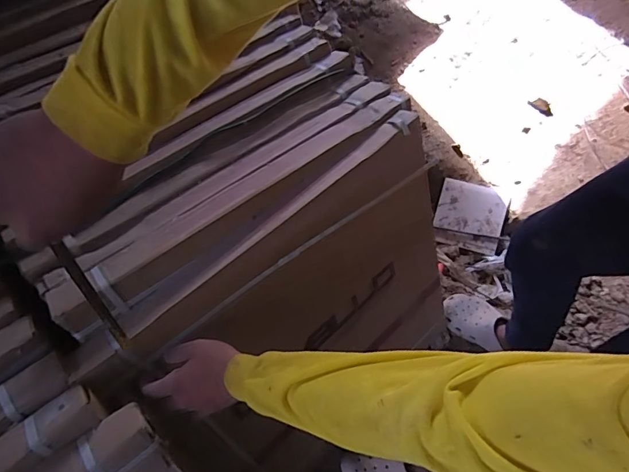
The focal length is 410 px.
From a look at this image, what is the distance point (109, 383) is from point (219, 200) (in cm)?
26.4

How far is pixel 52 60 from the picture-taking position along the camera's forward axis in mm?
672

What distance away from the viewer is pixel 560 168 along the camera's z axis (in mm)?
1385

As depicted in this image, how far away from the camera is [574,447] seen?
0.22 m

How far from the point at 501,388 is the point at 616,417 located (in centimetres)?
6.5

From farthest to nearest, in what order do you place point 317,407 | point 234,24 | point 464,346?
1. point 464,346
2. point 317,407
3. point 234,24

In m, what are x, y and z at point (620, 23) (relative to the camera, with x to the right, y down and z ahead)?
(1.351, -0.940, 1.824)

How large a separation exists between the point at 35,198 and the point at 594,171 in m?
1.58

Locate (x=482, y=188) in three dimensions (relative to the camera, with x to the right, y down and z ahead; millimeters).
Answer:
(563, -158, 1382)

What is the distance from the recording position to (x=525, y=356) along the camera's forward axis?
0.960 ft

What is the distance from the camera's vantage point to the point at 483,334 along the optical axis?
1.03 meters

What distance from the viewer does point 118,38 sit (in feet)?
0.81

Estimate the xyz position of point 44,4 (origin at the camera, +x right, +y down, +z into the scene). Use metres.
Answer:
(-0.469, -0.402, 0.717)

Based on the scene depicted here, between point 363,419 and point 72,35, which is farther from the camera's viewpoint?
point 72,35

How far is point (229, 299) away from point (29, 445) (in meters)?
0.26

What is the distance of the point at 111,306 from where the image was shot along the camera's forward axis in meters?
0.51

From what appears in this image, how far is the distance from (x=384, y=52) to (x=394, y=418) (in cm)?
159.8

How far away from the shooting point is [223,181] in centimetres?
59.9

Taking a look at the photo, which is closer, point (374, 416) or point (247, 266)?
point (374, 416)

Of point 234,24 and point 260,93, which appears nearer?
point 234,24

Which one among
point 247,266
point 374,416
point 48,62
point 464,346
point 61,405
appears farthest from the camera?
point 464,346

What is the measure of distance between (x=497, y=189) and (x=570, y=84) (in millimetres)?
589

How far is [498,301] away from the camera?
1.26m
